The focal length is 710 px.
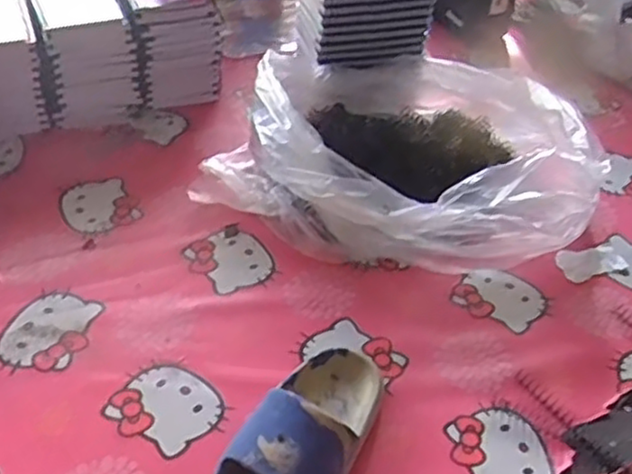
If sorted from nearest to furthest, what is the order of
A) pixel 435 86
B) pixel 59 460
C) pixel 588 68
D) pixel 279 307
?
1. pixel 59 460
2. pixel 279 307
3. pixel 435 86
4. pixel 588 68

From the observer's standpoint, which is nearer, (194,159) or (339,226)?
(339,226)

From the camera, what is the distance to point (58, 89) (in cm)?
78.7

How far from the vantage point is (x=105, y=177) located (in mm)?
766

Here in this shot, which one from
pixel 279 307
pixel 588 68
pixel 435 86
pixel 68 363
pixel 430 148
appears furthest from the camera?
pixel 588 68

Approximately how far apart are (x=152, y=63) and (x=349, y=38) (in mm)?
230

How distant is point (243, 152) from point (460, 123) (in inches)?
9.37

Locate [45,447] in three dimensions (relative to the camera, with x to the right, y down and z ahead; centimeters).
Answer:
(-20.2, 15.7, 54.1)

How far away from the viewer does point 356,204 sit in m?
0.647

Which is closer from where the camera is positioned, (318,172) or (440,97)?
(318,172)

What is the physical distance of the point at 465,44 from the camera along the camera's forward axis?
3.467 ft

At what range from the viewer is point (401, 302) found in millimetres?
650

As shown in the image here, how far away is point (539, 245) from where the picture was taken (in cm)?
68.8

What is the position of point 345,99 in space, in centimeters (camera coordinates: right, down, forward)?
(3.4, -15.5, 79.9)

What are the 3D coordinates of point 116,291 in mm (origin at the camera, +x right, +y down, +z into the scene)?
(-181, 49, 654)

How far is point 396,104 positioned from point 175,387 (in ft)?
1.378

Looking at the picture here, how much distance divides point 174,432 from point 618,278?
0.448m

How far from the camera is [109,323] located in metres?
0.626

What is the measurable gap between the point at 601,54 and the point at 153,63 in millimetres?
626

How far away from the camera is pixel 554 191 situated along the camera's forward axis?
27.65 inches

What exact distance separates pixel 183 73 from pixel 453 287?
416mm

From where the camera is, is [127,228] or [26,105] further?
[26,105]

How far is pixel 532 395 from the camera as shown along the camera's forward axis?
0.588 meters
